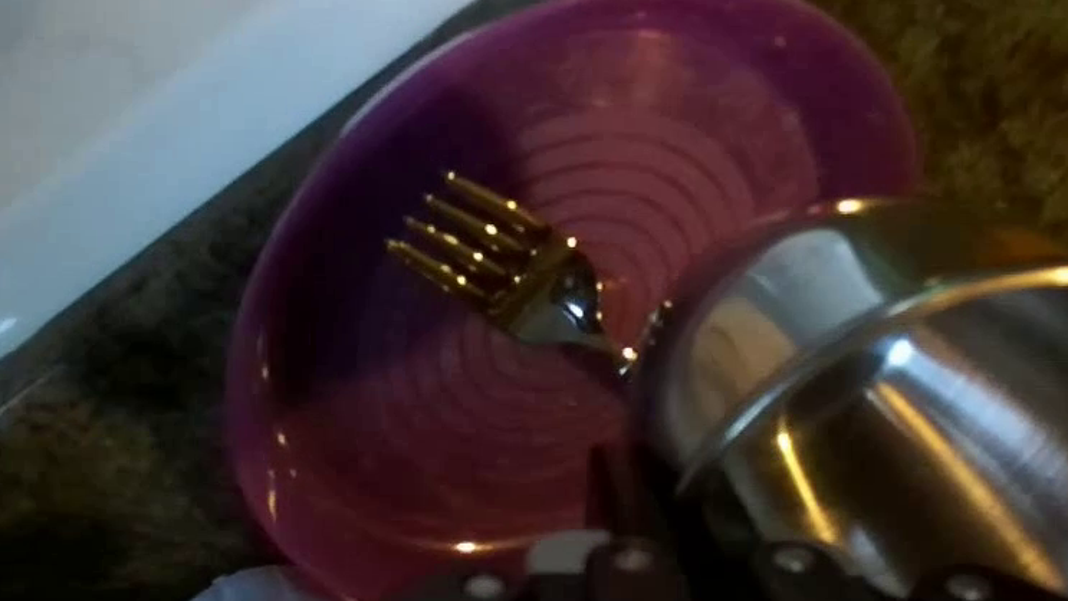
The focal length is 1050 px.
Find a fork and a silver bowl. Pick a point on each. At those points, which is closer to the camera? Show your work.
Fork: pixel (521, 273), depth ≈ 25.1 cm
Silver bowl: pixel (945, 390), depth ≈ 18.8 cm
Depths: 18.8 < 25.1
Closer: silver bowl
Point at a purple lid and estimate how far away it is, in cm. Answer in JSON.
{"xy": [420, 419], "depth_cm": 27.9}
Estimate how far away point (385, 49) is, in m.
0.241
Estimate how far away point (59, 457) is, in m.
0.255
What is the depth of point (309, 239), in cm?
23.8
